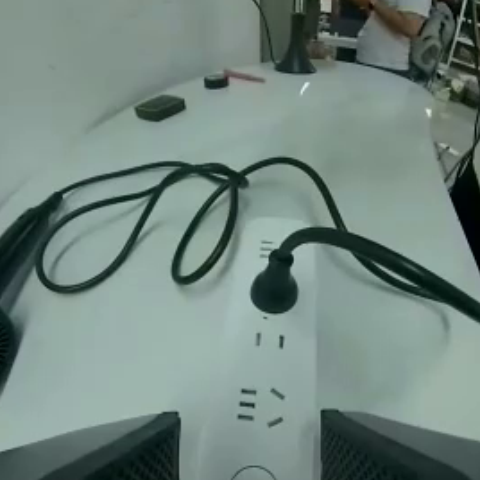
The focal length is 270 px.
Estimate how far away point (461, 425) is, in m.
0.14
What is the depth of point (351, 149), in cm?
30.7
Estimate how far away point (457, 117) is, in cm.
164.7
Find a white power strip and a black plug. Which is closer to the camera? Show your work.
White power strip: at (255, 479), depth ≈ 11.1 cm
Black plug: at (274, 294), depth ≈ 15.1 cm
Depths: 11.1 < 15.1
Answer: white power strip
